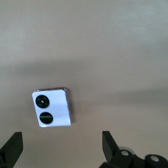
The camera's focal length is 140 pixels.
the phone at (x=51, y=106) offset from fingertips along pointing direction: 0.124 m
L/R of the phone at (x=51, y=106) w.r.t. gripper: left
